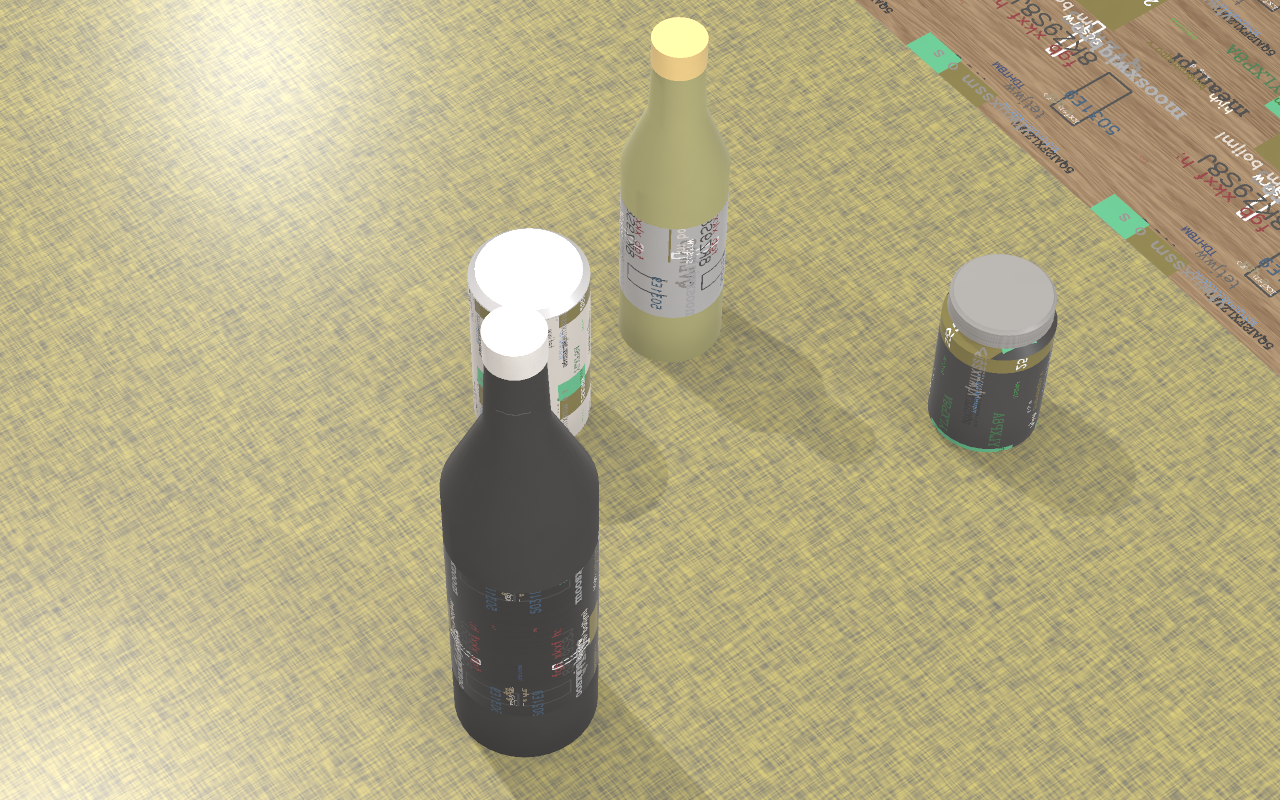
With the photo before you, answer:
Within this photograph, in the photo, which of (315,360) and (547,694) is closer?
(547,694)

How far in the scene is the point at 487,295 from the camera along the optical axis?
150.9cm

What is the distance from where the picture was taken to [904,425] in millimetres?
1613

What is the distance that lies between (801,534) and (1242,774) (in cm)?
27.0

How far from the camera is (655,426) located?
1610 millimetres

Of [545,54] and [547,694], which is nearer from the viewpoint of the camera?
[547,694]

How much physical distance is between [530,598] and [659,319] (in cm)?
29.4

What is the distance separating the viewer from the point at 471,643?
1407 mm

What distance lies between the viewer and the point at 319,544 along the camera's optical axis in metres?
1.56

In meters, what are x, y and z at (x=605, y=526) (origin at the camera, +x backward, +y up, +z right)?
(-1.567, -0.070, -0.019)

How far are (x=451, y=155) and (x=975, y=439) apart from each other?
14.93 inches

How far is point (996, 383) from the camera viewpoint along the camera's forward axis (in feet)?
5.07

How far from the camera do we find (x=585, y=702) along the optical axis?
1.47 metres

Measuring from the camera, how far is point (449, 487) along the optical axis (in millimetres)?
1338

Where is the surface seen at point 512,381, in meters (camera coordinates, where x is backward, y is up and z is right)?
(-1.268, 0.008, -0.057)

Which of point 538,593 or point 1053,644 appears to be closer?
point 538,593

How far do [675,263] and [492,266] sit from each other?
0.11 meters
